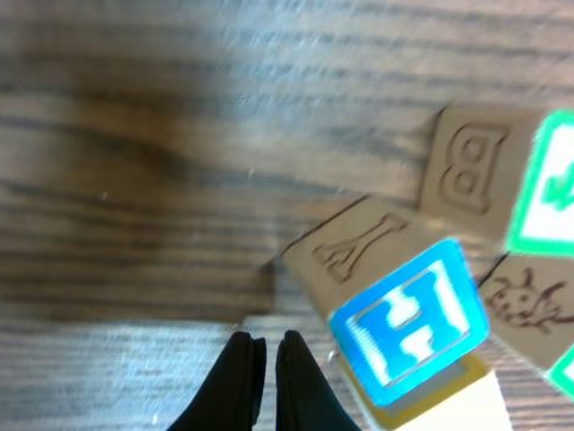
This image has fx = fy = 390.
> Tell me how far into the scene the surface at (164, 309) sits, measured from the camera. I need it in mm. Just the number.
98
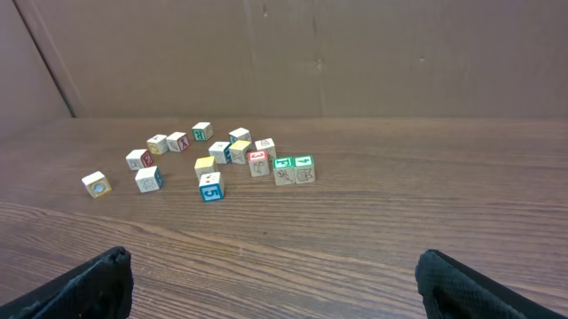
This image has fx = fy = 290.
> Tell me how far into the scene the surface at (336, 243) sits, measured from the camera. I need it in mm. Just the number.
327
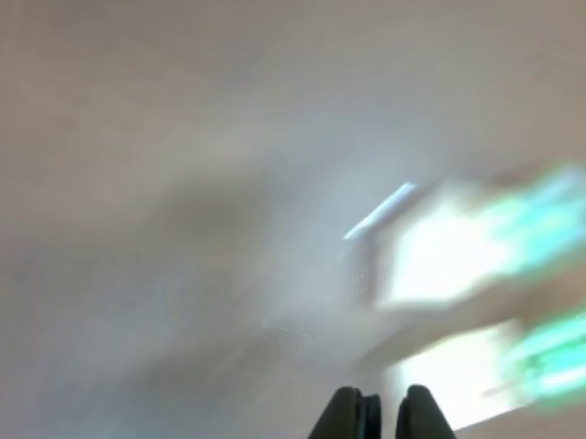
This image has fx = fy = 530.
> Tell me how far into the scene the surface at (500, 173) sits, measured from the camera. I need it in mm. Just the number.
214
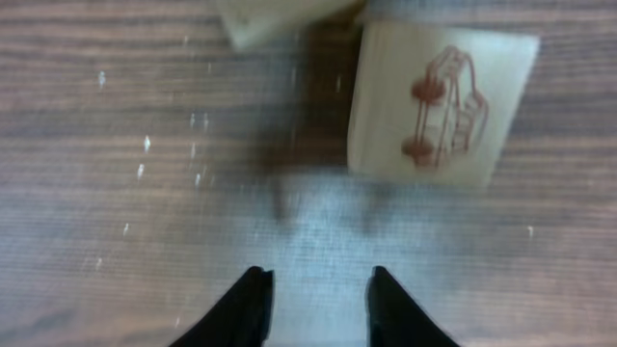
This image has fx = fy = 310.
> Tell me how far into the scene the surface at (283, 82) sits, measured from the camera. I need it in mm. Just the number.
89
